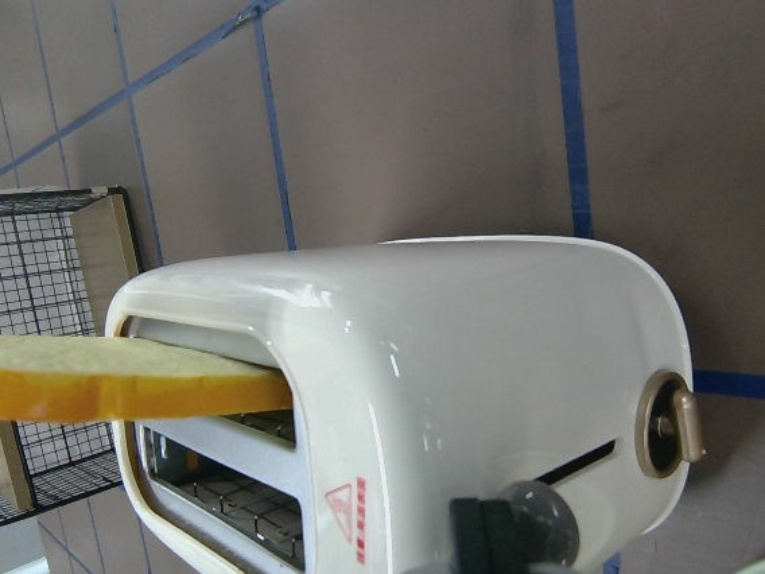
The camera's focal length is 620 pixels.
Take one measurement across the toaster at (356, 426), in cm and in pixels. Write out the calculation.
Actual size ~ 25.4 cm
Edges: (119, 456), (690, 384)
Size in the image = sqrt((690 - 119)**2 + (456 - 384)**2) = 576 px
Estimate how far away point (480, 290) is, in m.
0.192
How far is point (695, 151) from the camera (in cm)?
24.9
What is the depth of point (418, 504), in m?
0.153
